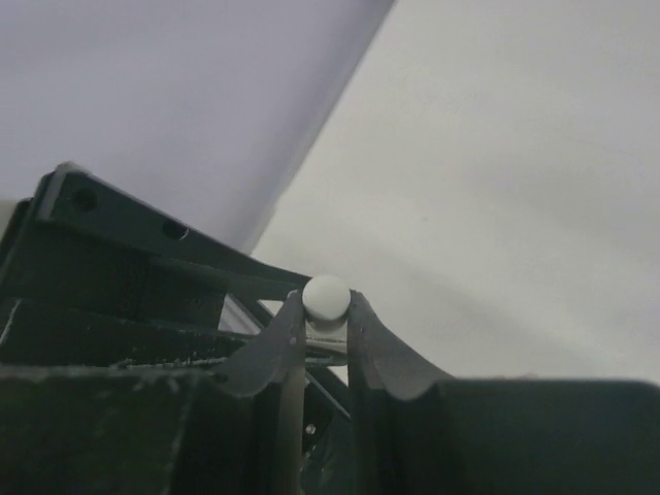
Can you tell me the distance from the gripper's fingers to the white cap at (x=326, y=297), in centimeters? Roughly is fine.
The gap between the jaw tips and the white cap at (x=326, y=297) is about 2 centimeters.
